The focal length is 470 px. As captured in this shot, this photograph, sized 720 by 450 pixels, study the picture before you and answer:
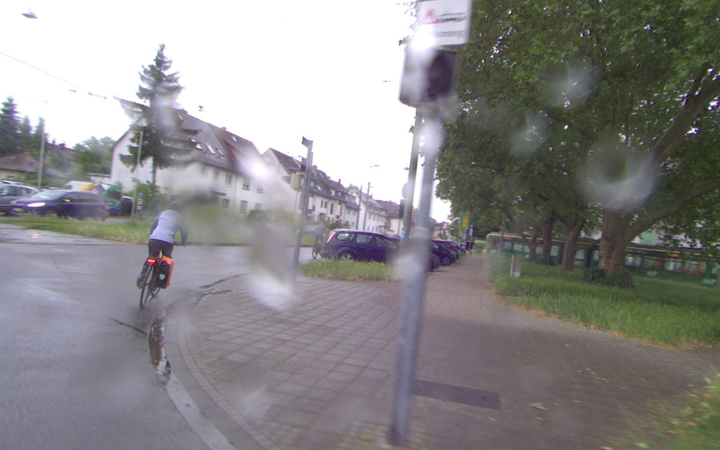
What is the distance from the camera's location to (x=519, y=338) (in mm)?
7733

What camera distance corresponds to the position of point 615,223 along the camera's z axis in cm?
1637

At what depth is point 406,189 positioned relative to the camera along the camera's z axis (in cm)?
1738

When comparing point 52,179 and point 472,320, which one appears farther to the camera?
point 52,179

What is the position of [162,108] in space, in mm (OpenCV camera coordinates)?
(-17253, -9761, 41822)

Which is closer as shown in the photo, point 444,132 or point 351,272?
point 444,132

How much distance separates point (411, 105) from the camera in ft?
10.8

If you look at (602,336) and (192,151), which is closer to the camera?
(602,336)

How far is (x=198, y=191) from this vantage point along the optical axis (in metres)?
51.5

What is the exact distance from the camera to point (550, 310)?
35.0 ft

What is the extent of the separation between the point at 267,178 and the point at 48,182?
25.8 meters

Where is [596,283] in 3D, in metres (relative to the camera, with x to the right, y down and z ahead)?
(7.81, 1.84, 15.36)

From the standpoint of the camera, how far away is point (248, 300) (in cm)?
911

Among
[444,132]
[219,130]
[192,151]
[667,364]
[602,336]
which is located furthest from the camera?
[219,130]

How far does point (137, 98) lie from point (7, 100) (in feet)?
117

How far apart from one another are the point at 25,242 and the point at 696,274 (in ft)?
147

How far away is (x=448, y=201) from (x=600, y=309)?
38693 mm

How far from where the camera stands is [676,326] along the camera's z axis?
912 centimetres

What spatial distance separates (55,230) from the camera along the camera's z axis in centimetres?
1735

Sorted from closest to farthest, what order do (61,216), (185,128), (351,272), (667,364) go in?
(667,364) < (351,272) < (61,216) < (185,128)

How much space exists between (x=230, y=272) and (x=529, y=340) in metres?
8.62

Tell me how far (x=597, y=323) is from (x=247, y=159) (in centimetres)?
5720

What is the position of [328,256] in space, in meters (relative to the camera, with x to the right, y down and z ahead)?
(-1.23, 1.20, 18.49)
